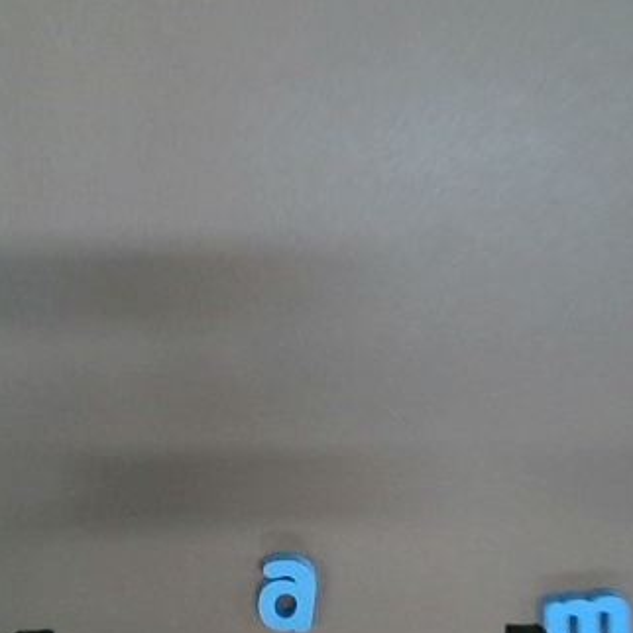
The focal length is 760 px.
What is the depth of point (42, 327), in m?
0.305
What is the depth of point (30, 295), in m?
0.303
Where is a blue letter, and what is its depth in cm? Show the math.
Location: (289, 592)
Edge pixels: (287, 555), (287, 632)
Span in the image = 632 - 555 = 77 px
Physical span ~ 3.4 cm
Distance = focal length * physical span / span in the image = 760 * 3.4 / 77 = 33.6 cm
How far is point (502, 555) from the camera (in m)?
0.329
